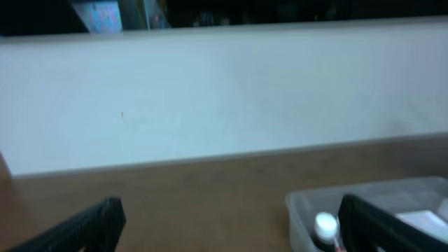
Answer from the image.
(1) side-to-side offset of the white cap from fingertips
Give it in meters.
Solution: 0.143 m to the right
(2) Up or down relative to the camera picture to get the arm pointing at the white cap?
Solution: down
(3) What's the approach distance from the fingertips to the white cap? Give it in meters.
Solution: 0.157 m
